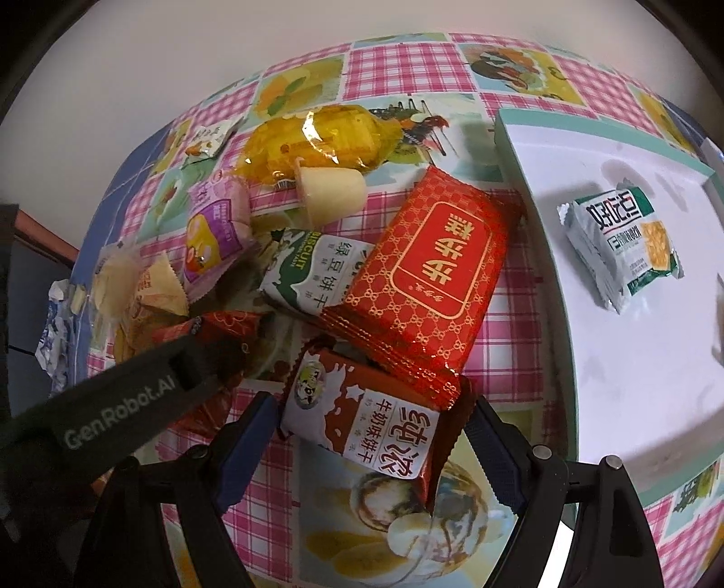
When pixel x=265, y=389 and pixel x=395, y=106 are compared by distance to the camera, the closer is pixel x=265, y=389.
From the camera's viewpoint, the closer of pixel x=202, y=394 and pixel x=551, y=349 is pixel x=202, y=394.
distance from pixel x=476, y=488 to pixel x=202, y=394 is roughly 11.6cm
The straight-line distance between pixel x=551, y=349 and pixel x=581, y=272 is 4.5cm.
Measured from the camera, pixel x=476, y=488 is 10.2cm away.
